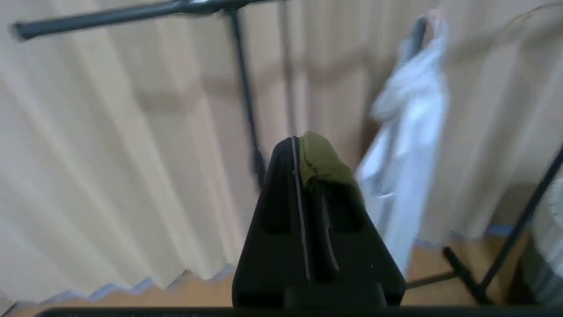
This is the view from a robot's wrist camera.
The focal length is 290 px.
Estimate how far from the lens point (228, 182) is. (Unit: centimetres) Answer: 88 cm.
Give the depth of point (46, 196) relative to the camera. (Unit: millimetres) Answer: 851 mm.
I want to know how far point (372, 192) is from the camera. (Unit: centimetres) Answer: 37 cm.
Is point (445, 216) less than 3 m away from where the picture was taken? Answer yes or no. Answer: Yes.
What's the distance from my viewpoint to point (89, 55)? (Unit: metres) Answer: 0.61 m.
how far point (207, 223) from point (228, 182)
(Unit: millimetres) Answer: 235 mm.
